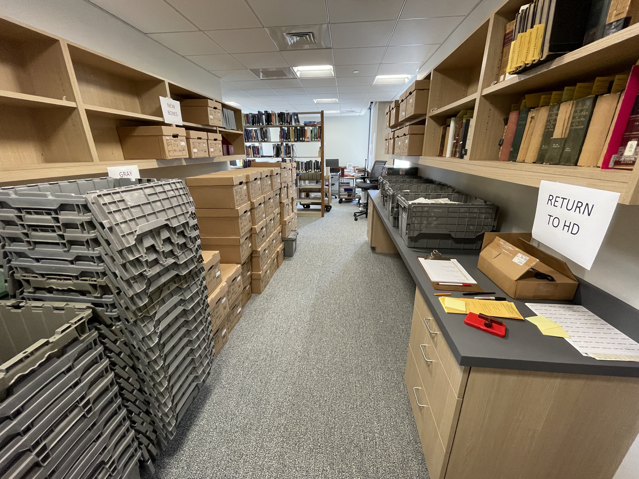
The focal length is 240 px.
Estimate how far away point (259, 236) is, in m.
2.512
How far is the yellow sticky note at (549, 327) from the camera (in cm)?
87.6
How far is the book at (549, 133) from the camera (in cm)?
97.6
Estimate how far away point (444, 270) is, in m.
1.270
